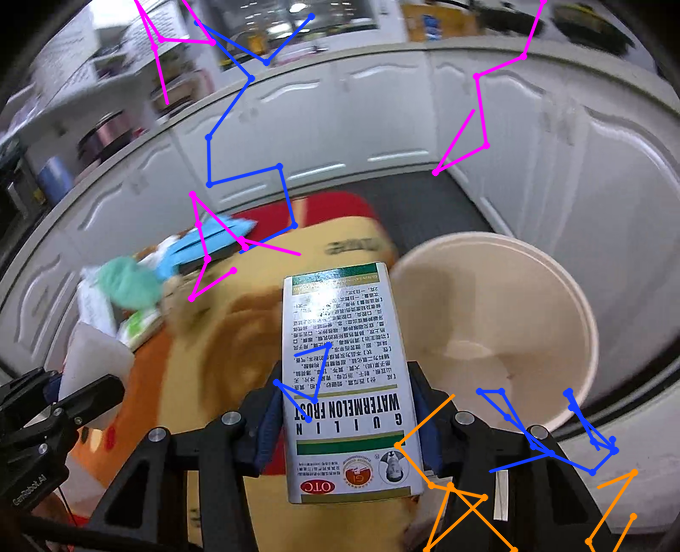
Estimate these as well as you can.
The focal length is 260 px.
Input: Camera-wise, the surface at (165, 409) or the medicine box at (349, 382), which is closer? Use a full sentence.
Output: Between the medicine box at (349, 382) and the surface at (165, 409), the nearer to the camera turns out to be the medicine box at (349, 382).
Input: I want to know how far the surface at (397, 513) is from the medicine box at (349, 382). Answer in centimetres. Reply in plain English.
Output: Straight-line distance, the surface at (397, 513) to the medicine box at (349, 382): 10.3 cm.
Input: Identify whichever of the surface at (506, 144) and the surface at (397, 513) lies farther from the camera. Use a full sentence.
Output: Of the two, the surface at (506, 144) and the surface at (397, 513), the farther is the surface at (506, 144).
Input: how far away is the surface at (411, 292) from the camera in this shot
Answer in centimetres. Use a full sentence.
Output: The range from the camera to the surface at (411, 292) is 33.6 cm.
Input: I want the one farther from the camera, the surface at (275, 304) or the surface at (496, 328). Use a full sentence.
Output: In this photo, of the surface at (275, 304) and the surface at (496, 328), the more distant one is the surface at (496, 328).
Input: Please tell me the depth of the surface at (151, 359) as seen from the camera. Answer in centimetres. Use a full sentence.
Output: The distance between the lens and the surface at (151, 359) is 22.2 cm.
